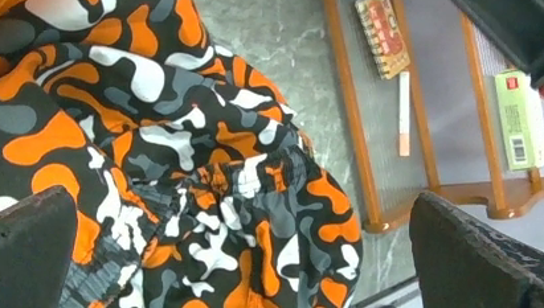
[INFO] depth at the spot at pixel column 217, row 111: 434 millimeters
[INFO] the spot at pixel column 163, row 250 behind the spot at pixel column 61, row 45 (depth): 86 millimeters
[INFO] camera range to the spot at pixel column 338, row 101: 685 millimeters
[INFO] deeper of the spot at pixel column 531, row 60 and the spot at pixel column 283, row 78: the spot at pixel column 283, row 78
[INFO] the spot at pixel column 531, row 60 / the spot at pixel column 283, row 78 distance: 392 millimeters
[INFO] viewer distance to the spot at pixel column 228, row 261: 447 millimeters
